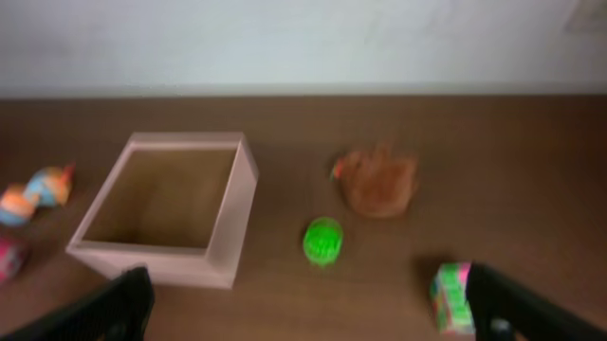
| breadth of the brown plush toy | 11.0 cm |
